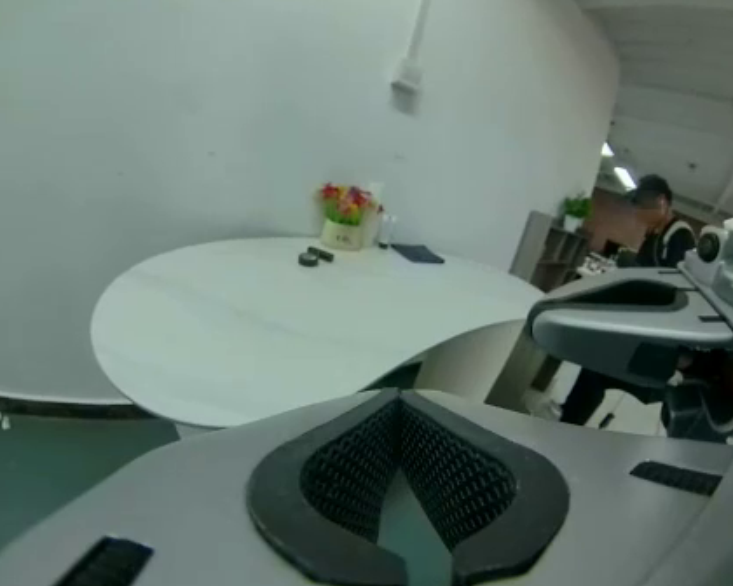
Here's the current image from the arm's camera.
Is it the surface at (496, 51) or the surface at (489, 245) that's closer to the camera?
the surface at (496, 51)
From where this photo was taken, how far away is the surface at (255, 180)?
659 mm
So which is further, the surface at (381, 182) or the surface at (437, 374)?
the surface at (437, 374)
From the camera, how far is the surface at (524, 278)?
1367 mm
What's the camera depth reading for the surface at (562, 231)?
1303 mm
